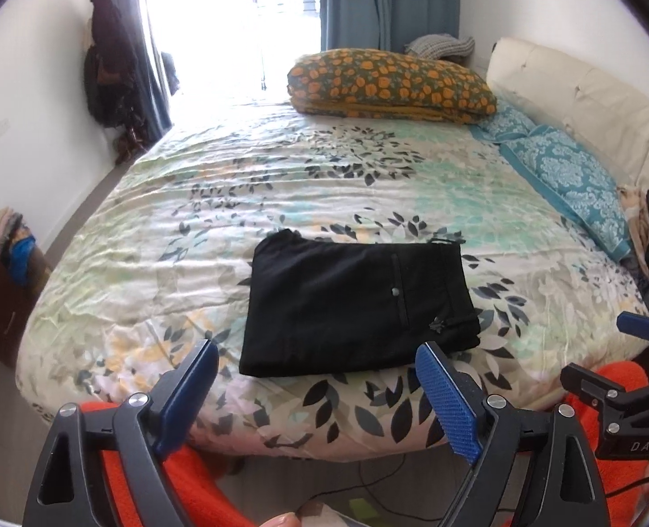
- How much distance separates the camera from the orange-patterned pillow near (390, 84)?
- approximately 942mm
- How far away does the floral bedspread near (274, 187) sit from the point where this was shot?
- approximately 659mm
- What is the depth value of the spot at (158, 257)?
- approximately 503mm
